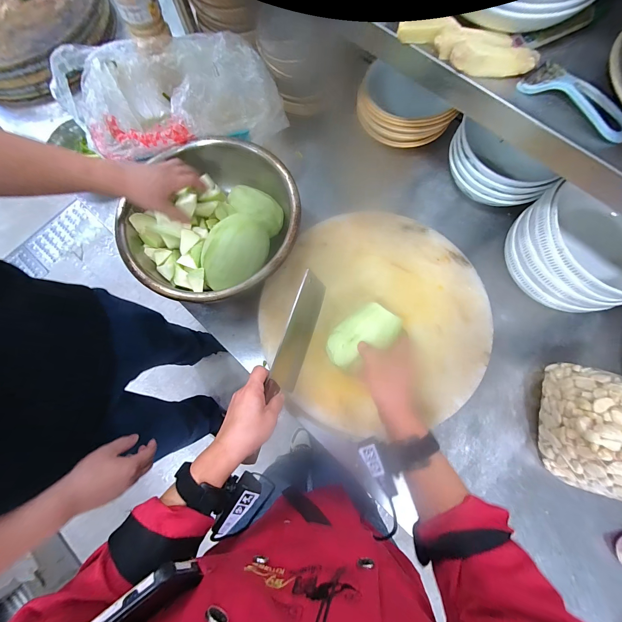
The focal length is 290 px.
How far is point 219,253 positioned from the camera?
0.52 m

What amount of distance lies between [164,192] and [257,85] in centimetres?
31.0

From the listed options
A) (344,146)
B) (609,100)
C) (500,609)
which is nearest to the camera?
(500,609)

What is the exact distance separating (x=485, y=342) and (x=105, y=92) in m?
0.92

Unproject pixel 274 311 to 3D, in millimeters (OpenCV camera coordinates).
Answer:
(-69, 0, 548)

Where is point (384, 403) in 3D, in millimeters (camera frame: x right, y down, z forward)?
(103, 131, 404)

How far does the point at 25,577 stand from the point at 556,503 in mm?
850

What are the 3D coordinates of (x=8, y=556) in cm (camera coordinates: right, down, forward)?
(-38.5, 31.3, 36.5)

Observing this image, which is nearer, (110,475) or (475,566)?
(475,566)

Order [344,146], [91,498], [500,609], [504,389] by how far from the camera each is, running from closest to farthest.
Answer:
1. [500,609]
2. [91,498]
3. [504,389]
4. [344,146]

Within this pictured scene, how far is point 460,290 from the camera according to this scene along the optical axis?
20.98 inches

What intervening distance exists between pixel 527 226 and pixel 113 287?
1804 millimetres

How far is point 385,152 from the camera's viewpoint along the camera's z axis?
2.416ft

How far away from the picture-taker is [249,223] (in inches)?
20.72

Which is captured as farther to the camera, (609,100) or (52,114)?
(52,114)

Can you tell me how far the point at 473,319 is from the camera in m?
0.52

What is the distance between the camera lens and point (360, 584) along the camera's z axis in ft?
0.79

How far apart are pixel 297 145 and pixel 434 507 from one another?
2.672ft

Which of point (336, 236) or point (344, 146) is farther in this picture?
point (344, 146)

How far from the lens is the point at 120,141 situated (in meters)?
0.58

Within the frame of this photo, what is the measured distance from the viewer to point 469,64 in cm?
36.9

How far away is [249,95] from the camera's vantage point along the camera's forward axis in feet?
1.98

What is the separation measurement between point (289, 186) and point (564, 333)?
25.85 inches
